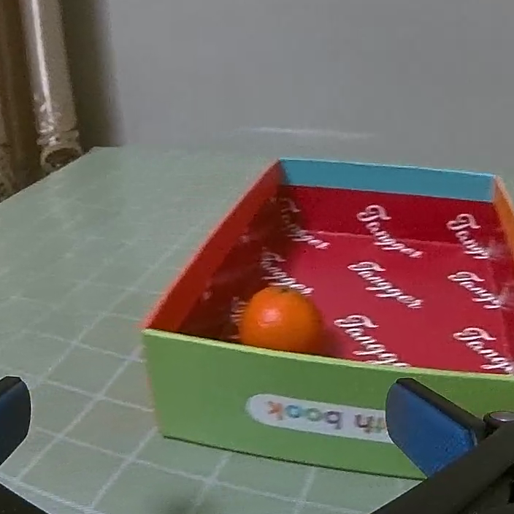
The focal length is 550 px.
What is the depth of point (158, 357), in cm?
21.1
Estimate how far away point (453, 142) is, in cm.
59.0
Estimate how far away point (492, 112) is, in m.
0.555
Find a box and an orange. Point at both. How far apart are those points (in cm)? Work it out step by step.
Box: pixel (419, 269), depth ≈ 35.6 cm
Orange: pixel (281, 318), depth ≈ 25.7 cm
Offset across the image ≈ 11.1 cm
Depth offset = 35.6 - 25.7 = 9.9 cm
Total distance = √(offset across the image² + depth offset²) = √(11.1² + 9.9²) = 14.9 cm
